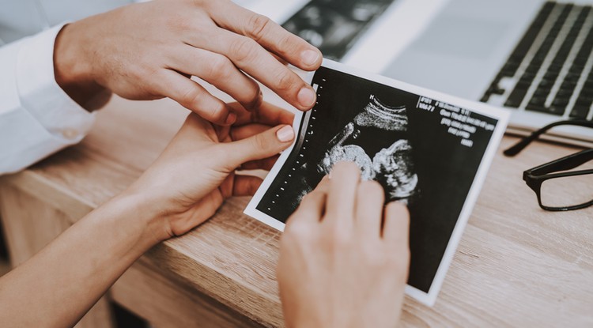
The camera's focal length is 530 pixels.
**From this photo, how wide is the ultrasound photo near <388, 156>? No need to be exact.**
12 centimetres

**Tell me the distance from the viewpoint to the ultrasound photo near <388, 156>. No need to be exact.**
33 centimetres

